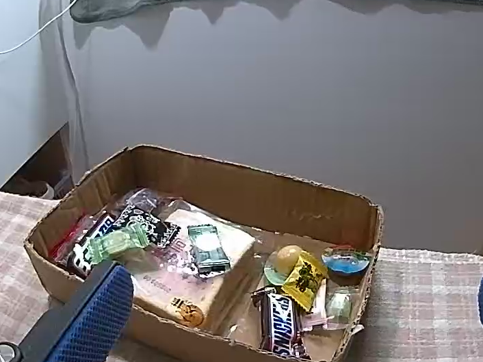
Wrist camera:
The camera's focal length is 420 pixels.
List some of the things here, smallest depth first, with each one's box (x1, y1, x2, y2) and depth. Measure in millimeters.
- snickers bar: [252, 288, 310, 360]; 279 mm
- green snack packet: [85, 222, 149, 267]; 289 mm
- bread package: [122, 204, 255, 333]; 291 mm
- yellow snack packet: [280, 251, 327, 313]; 314 mm

